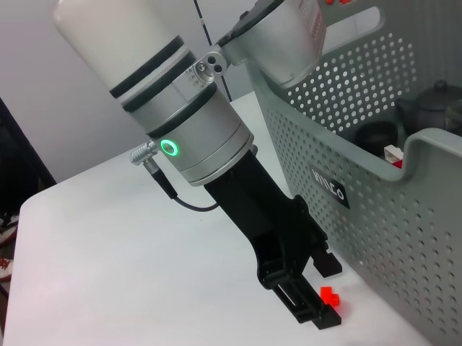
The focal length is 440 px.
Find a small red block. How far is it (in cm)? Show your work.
Pixel: (330, 296)
Edges: (321, 287), (337, 306)
Apparent size = √((337 - 321)² + (306 - 287)²) = 25 px
True size ≈ 2.0 cm
Distance = focal length × true size / apparent size = 440 × 2.0 / 25 = 35.2 cm
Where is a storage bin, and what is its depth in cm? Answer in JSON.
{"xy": [376, 217], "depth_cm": 28.4}
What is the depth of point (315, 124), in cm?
30.5
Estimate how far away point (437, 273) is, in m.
0.253
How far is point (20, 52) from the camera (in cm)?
75.9
